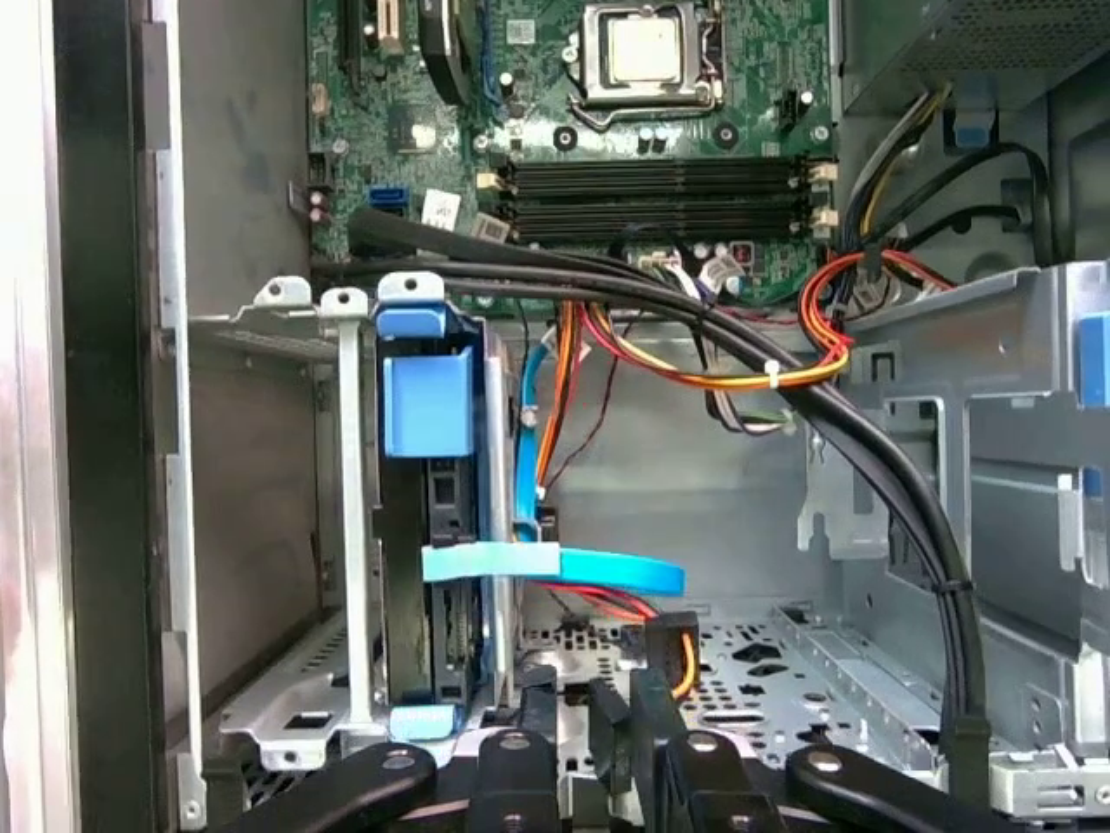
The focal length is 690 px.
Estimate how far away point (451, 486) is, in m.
0.188
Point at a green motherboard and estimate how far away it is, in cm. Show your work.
Location: (384, 131)
Edges: (311, 130), (831, 122)
Apparent span = sqrt((831 - 311)**2 + (130 - 122)**2) = 520 px
Real span ~ 24.4 cm
Depth = focal length * real span / apparent span = 690 * 24.4 / 520 = 32.4 cm
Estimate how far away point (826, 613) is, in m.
0.331
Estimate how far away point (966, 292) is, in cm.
20.9
